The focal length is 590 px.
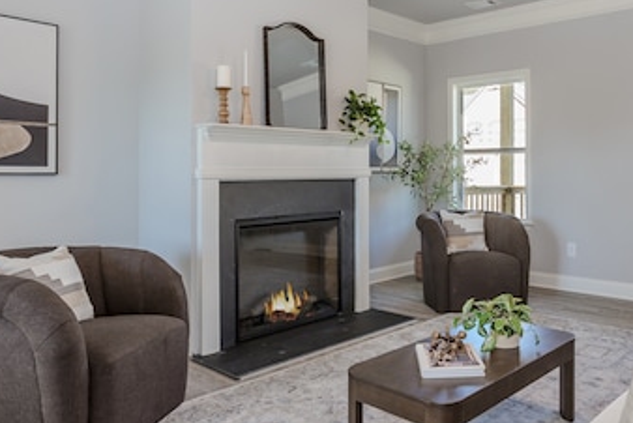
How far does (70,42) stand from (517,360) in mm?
3262

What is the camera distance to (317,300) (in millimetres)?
4471

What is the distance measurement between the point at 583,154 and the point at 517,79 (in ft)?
3.27

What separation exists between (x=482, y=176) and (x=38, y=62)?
3975mm

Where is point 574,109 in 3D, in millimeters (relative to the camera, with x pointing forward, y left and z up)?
(4961, -2326, 919)

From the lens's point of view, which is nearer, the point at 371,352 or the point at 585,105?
the point at 371,352

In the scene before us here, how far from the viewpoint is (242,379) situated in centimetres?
336

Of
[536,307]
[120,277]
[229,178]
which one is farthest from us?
[536,307]

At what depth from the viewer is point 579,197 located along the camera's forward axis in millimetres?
4991

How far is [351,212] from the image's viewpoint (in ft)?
14.9

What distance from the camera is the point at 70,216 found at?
157 inches

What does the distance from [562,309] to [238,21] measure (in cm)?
322

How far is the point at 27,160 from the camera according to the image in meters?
3.78

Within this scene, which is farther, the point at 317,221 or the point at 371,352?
the point at 317,221

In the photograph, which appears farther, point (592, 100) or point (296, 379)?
point (592, 100)

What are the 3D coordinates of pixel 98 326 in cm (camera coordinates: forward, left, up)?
(285, 93, -50)

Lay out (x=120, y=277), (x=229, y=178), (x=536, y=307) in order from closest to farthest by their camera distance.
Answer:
(x=120, y=277)
(x=229, y=178)
(x=536, y=307)

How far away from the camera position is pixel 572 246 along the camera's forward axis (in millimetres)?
5068

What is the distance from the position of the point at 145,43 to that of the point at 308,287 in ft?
6.57

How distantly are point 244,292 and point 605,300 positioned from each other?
2.98m

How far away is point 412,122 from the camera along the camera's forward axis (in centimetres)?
609

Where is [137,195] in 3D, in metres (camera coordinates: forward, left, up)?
(4.23, 1.16, 0.12)

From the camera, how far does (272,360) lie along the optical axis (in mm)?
3603
